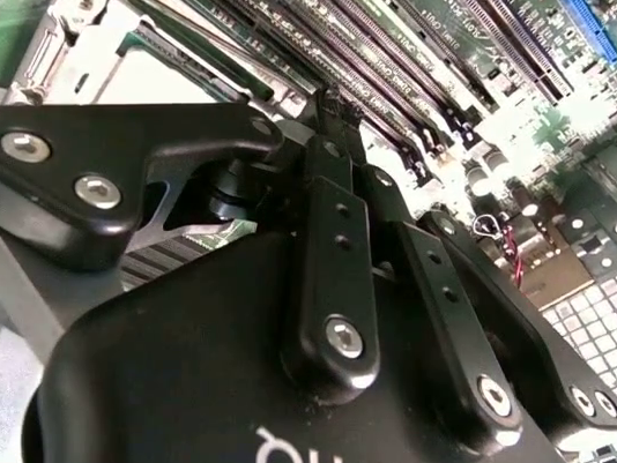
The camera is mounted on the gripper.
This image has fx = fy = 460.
[request] Which is at a greater distance from the camera, pixel (582, 113) or pixel (288, 404)?
[reply] Pixel (582, 113), it's more distant.
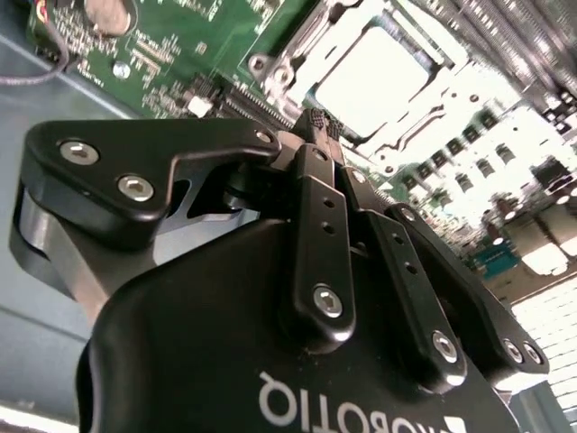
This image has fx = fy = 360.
[request] Which is at a greater distance from the camera, pixel (196, 322) or pixel (567, 242)?
[reply] Pixel (567, 242), it's more distant.
